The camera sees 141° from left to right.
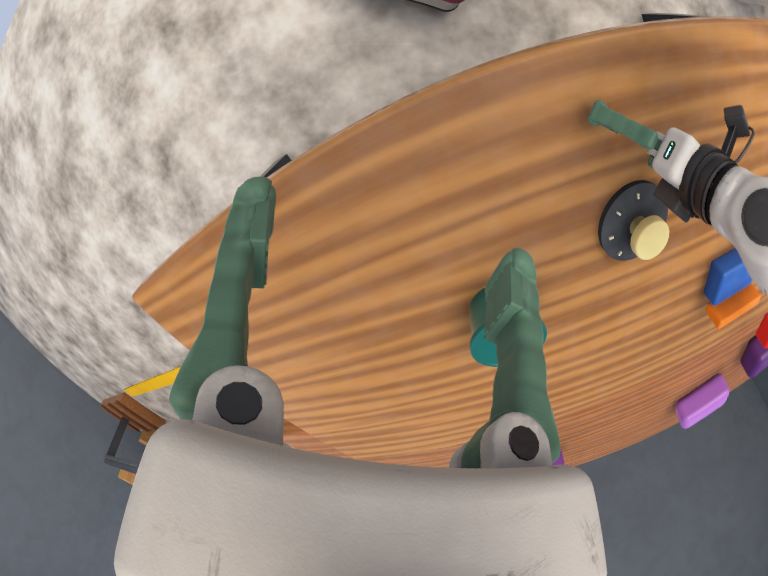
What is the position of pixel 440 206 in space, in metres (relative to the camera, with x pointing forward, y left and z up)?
(0.367, -0.069, 0.099)

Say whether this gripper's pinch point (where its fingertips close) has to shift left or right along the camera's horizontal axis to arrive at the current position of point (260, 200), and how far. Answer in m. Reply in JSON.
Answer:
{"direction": "left", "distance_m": 0.049}

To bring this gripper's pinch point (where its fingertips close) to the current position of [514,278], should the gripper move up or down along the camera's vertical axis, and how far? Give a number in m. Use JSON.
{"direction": "down", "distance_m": 0.018}

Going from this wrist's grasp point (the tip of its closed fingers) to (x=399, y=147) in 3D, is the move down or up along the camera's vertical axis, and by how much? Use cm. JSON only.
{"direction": "up", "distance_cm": 13.3}

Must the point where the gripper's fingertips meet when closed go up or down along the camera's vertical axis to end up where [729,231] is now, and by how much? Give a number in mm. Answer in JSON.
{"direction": "up", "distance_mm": 19}

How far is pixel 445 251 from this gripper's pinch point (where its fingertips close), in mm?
289

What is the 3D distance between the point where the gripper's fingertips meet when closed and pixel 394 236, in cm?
26.8

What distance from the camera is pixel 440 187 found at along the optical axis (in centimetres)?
35.0

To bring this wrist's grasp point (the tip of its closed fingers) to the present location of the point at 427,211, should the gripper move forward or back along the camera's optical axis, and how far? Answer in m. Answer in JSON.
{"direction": "forward", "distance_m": 0.239}

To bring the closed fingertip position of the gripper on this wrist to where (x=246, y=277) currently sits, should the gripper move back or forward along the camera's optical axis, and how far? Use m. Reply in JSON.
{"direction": "back", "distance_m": 0.049}

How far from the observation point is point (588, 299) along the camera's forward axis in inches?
18.03

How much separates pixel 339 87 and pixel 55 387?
5.721m

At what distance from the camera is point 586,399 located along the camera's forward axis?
2.300ft

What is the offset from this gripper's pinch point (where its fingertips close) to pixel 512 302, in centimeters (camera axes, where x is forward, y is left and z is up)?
(-2.8, -4.3, -2.7)

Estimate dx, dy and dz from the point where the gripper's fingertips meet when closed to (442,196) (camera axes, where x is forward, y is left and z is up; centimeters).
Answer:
(22.4, -6.7, 8.7)

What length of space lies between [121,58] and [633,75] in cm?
165.7

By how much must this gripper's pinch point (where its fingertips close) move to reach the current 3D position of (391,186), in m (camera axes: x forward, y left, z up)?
(0.219, -0.006, 0.097)

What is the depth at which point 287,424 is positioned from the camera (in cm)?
95.5

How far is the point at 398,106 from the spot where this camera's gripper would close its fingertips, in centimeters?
23.3

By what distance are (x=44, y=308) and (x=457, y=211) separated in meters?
3.969
